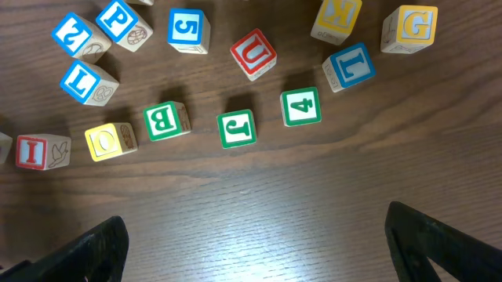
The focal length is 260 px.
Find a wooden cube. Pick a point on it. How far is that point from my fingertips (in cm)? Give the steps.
Where the fingertips would meet: at (248, 233), depth ≈ 9.5 cm
Wooden cube: at (44, 149), depth ≈ 23.4 cm
Forward = object depth - fingertip depth = 23.4 - 9.5 = 13.9 cm
Right of the fingertips ≈ -19.0 cm
Down from the fingertips ≈ -2.6 cm
Total distance = sqrt(forward^2 + right^2 + down^2) = sqrt(13.9^2 + (-19.0)^2 + (-2.6)^2) = 23.7 cm
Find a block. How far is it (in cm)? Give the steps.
Location: (253, 52)
Edges: (239, 65), (269, 43)
Size in pixels = sqrt((269 - 239)^2 + (65 - 43)^2) = 37 px
True size ≈ 3.2 cm
Distance from the camera = focal length * true size / size in pixels = 260 * 3.2 / 37 = 22.5 cm
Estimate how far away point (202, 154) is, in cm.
25.5
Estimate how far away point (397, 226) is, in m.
0.09
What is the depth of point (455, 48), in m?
0.23
